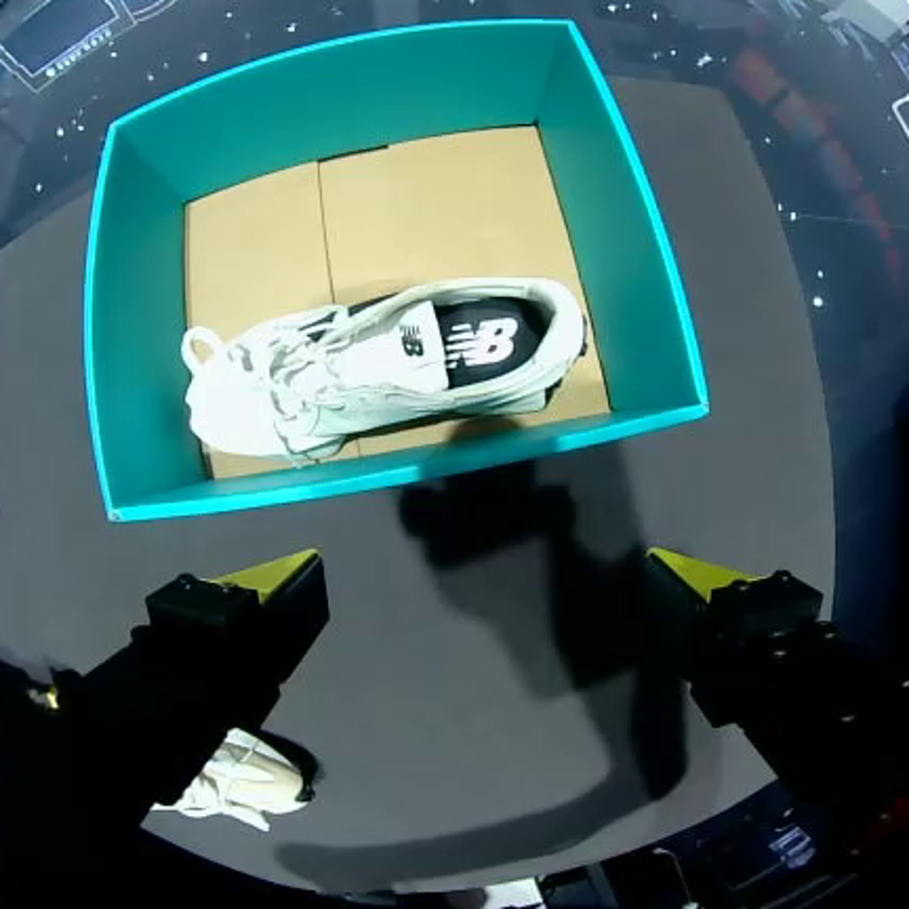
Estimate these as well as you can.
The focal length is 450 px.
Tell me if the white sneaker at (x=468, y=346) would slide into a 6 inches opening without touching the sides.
Yes
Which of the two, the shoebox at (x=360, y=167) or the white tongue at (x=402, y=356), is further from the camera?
The shoebox is deeper.
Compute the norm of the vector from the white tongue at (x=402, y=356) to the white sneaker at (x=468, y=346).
Somewhere around 2.6 inches.
